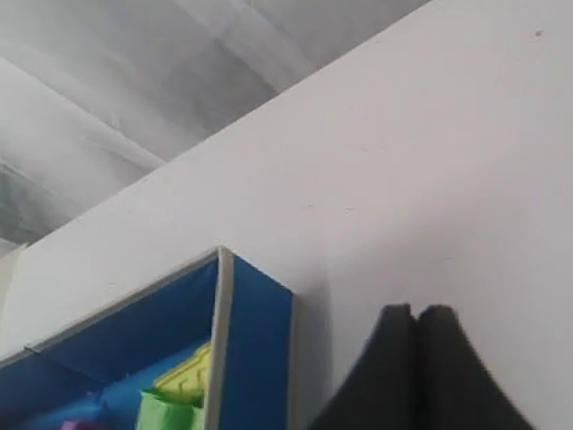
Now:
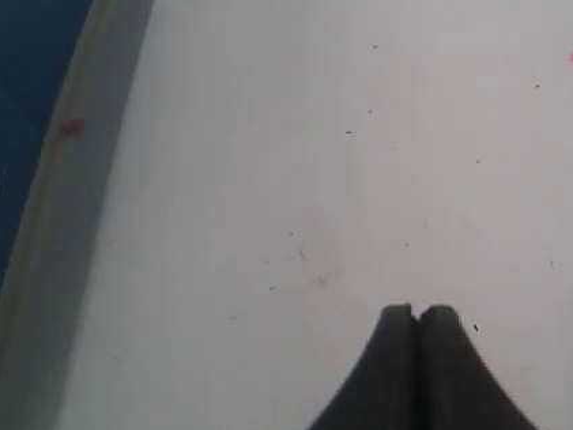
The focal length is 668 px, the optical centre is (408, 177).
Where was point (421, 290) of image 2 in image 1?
out of view
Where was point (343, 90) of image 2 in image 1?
[571, 375]
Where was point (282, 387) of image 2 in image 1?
out of view
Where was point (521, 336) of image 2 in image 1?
out of view
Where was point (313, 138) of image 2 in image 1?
out of view
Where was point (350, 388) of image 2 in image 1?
on the gripper
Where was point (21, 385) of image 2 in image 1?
out of view
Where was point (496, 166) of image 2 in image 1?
out of view
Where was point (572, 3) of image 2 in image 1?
out of view
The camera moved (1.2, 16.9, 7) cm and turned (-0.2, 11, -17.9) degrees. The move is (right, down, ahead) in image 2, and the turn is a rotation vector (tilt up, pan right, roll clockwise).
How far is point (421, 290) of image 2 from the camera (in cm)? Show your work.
Same point in image 1: out of view, so can't triangulate
Estimated depth ~ 24.7 cm
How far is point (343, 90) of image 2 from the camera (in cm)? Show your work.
Same point in image 1: (571, 375)
Lens distortion: small
Without the rotation = (571, 375) rotated by (0.2, -11, 17.9) degrees = (375, 389)
Disparity in y = 389 - 90 = 299 px
Pixels from centre = 389 - 177 = 212 px
Depth = (focal length * move down - pixels from centre * move ahead) / disparity = (668 * 16.9 - 212 * 7) / 299 = (11289.2 - 1484) / 299 = 9805.2 / 299 = 32.8 cm
